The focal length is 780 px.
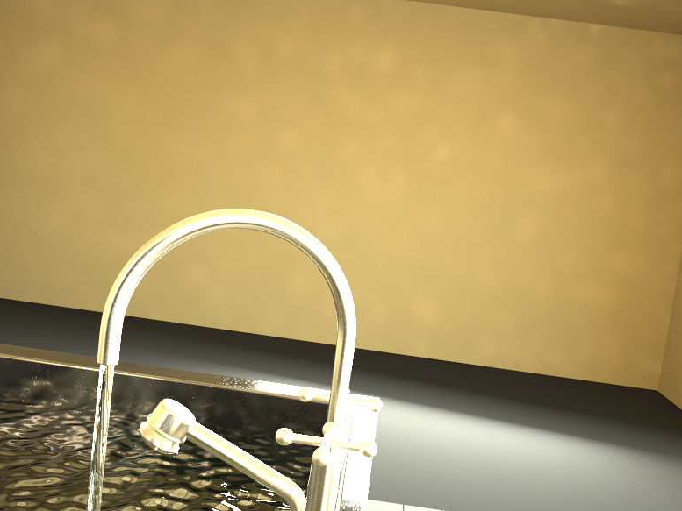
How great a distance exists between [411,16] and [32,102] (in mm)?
2978

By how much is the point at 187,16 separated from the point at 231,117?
817 millimetres

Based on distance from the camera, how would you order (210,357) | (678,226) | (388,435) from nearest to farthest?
(388,435), (210,357), (678,226)

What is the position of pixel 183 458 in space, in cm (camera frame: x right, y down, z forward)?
(-33, 43, 164)

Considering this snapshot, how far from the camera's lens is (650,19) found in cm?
538

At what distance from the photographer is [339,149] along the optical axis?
5.95m

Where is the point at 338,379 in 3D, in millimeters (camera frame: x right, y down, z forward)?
(-3, 134, 836)

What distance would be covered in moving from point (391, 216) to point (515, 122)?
1.17 metres

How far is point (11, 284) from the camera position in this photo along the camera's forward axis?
6.25 m

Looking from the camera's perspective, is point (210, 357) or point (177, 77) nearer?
point (210, 357)

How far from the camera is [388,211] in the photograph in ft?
19.6

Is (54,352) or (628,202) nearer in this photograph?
(54,352)

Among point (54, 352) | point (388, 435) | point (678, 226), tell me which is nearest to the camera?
point (54, 352)

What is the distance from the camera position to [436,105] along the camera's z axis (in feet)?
19.2

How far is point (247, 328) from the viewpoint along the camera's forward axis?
6.12 metres

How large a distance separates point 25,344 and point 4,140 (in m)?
2.02

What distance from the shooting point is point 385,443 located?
3.85 m

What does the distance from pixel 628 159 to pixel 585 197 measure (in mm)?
424

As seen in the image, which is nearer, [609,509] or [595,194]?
[609,509]

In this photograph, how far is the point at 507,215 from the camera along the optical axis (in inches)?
232

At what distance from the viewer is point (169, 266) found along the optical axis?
6133 millimetres

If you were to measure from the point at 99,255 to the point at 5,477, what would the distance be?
492 centimetres

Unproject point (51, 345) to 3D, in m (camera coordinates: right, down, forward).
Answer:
(-1.83, 0.57, 4.97)
